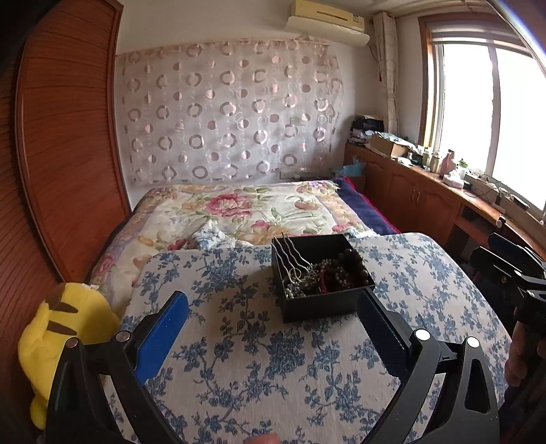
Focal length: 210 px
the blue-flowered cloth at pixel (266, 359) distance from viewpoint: 22.6 centimetres.
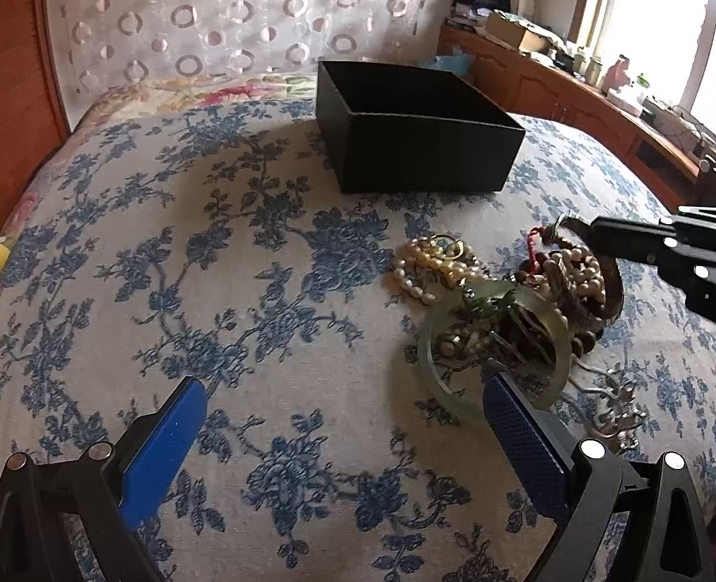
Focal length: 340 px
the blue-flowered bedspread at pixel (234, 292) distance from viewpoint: 15.9 centimetres.
